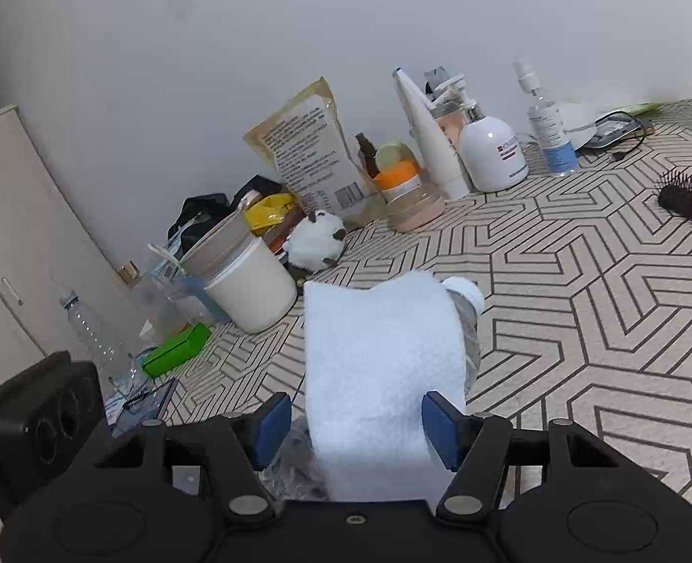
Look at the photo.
From this vantage point, how far off is the white tub at [250, 291], in centimeters? Digits only. 41.3
From this vantage point, how far off is the green box at [176, 349], in centimeters? Digits only. 52.4
From this vantage point, how far off is the spot at [122, 418], in centimeters? Digits only. 47.4
From this vantage point, how far off is the spot at [498, 459], in centimeters? Digits only. 6.7
From this vantage point, how far off is the spot at [125, 162], in centimeters? Digits only. 78.5
From this vantage point, how far off is the spot at [519, 298], in centimeters? Digits only. 23.3
Depth comparison between the spot at [429, 218] and the spot at [559, 344]: which is farther? spot at [429, 218]
